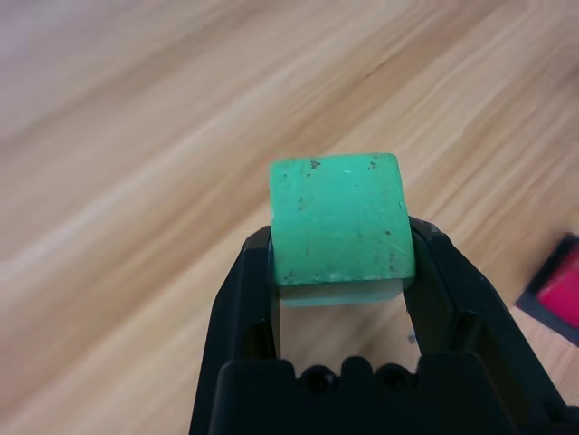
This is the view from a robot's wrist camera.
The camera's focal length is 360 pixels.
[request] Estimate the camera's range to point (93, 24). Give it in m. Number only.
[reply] 0.370
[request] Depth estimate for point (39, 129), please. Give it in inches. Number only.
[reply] 11.4
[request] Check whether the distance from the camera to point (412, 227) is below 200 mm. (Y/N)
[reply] Y.
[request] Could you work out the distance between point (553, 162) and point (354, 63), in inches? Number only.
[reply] 6.2
